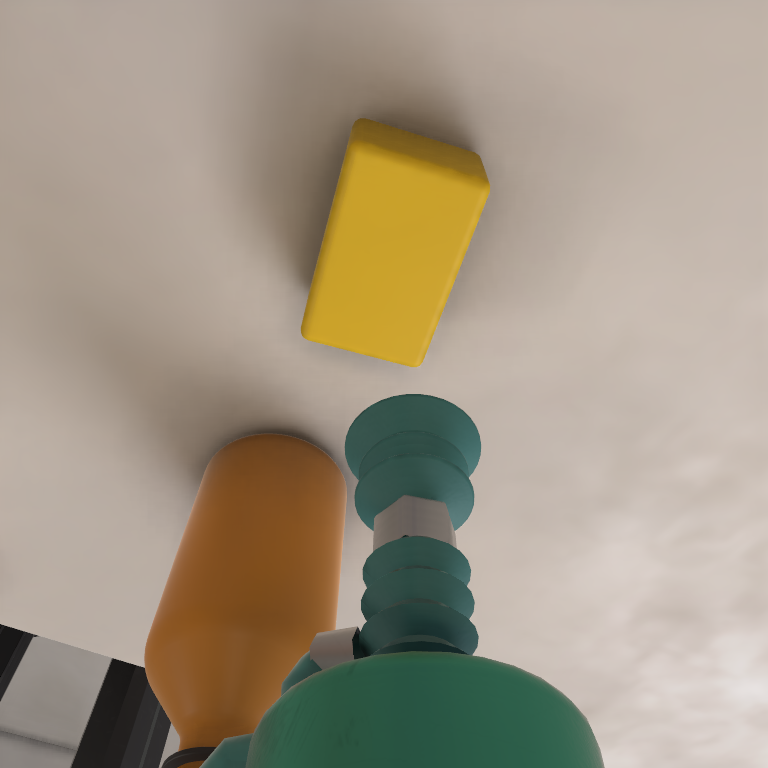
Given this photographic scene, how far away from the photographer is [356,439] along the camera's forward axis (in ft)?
0.40

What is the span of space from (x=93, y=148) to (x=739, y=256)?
19.7 centimetres

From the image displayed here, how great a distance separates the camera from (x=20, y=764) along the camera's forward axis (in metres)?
1.96

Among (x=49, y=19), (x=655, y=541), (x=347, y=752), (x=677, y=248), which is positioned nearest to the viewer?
(x=347, y=752)

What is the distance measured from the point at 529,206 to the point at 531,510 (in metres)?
0.13

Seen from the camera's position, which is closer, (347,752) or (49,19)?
(347,752)

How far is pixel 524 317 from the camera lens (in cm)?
22.4

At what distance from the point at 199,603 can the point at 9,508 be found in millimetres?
136

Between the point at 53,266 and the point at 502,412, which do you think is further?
the point at 502,412

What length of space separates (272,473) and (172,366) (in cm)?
5.2

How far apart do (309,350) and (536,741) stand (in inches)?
7.10

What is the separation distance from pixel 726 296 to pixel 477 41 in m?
0.11

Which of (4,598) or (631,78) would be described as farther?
(4,598)

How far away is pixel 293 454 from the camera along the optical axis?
9.56 inches

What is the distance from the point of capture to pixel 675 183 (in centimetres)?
19.8

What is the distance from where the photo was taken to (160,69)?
183 mm

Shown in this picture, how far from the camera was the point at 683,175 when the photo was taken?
0.646ft

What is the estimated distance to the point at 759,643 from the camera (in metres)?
0.32

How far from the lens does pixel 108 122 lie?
19.1 centimetres

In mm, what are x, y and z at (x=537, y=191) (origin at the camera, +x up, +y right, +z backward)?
(57, 45, -200)

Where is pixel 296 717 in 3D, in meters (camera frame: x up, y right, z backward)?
(-0.033, -0.009, -0.067)

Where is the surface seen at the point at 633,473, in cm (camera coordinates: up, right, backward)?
(-3.5, 9.7, -26.2)

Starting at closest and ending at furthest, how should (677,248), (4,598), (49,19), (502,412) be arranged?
1. (49,19)
2. (677,248)
3. (502,412)
4. (4,598)
